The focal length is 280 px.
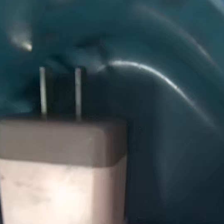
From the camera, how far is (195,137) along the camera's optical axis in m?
0.105

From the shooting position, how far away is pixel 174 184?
0.109m

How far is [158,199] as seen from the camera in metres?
0.110

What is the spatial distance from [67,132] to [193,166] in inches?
2.08

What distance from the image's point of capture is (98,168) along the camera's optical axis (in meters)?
0.081

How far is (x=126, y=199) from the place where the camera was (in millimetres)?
113

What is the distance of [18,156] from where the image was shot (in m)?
0.087

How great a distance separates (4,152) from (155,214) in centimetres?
6.2

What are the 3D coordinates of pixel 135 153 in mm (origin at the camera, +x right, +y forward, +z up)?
(10, 111, -16)

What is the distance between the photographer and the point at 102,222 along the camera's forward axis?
0.083 meters

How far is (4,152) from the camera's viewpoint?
8.8 cm

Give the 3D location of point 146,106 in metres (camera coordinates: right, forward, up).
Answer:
(0.014, 0.108, 0.001)

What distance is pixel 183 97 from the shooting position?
0.105m

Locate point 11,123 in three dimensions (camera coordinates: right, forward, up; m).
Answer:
(-0.030, 0.088, -0.004)
